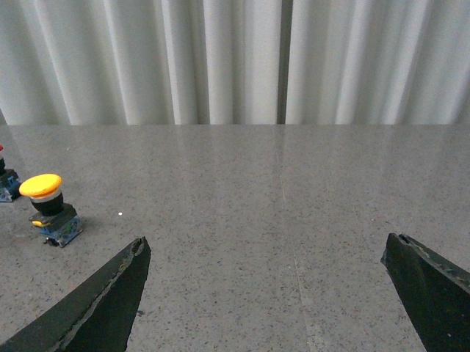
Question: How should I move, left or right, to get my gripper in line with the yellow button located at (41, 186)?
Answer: Left

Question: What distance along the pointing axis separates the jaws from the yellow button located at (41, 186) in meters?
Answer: 0.173 meters

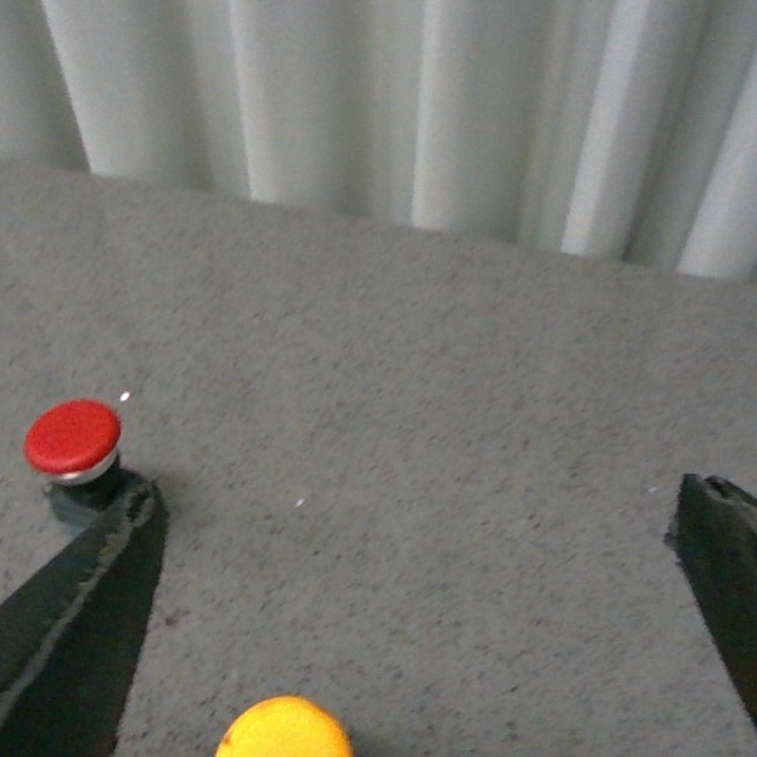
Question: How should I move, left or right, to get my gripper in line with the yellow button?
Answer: Left

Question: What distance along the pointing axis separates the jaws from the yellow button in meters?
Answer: 0.040 meters

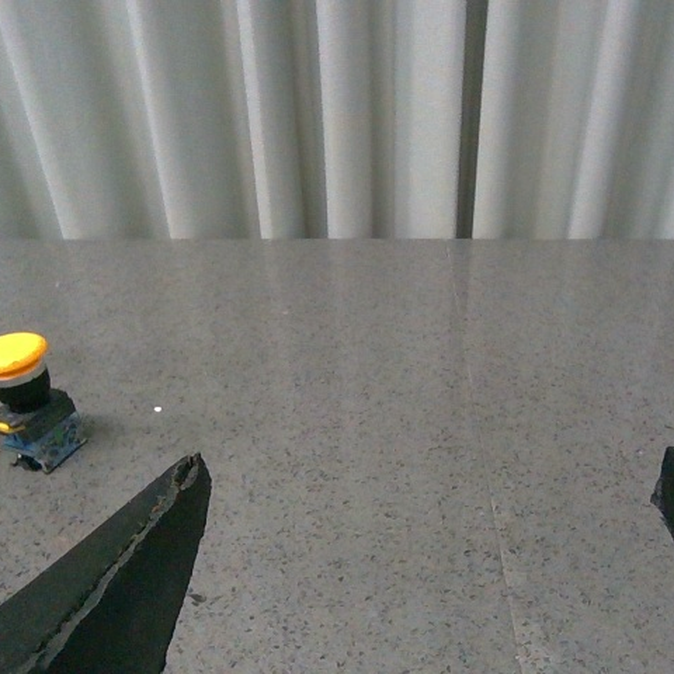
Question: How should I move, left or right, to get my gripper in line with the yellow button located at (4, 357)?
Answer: Left

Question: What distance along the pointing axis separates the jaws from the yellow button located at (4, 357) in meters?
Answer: 0.174 meters

